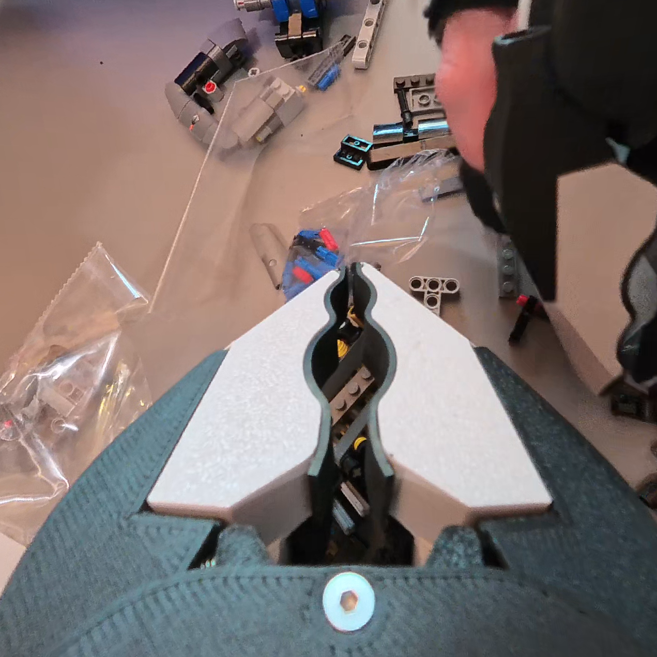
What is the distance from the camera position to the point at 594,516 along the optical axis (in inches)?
2.40

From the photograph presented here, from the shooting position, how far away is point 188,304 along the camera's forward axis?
0.226 metres

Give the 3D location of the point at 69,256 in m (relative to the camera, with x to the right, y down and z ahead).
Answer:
(-0.150, -0.044, 0.251)

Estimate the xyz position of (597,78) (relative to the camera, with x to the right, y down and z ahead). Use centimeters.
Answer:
(5.4, -5.1, 7.8)

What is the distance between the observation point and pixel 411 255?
0.667 ft

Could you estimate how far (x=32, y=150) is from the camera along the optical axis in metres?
0.280

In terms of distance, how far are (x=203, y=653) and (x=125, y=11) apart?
382 millimetres

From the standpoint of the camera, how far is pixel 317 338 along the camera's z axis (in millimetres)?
99

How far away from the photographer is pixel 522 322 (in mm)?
177

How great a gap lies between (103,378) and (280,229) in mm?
116

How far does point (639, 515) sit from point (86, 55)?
1.258 feet

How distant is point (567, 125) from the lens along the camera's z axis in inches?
3.47

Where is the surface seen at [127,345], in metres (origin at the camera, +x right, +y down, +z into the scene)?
(-0.105, 0.007, 0.227)

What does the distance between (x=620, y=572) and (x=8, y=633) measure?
0.253 ft

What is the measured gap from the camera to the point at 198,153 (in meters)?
0.249

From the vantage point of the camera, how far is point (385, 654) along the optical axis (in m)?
0.046
